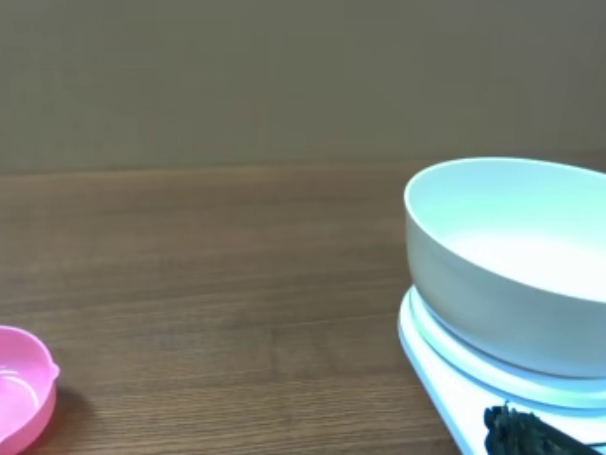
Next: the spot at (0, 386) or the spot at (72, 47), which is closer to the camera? The spot at (0, 386) is nearer the lens.
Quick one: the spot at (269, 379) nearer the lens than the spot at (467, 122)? yes
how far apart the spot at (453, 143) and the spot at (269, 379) 428 millimeters
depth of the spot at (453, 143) The depth is 677 millimeters.
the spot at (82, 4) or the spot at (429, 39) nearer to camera the spot at (82, 4)
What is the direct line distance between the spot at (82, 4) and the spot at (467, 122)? About 431 millimeters.
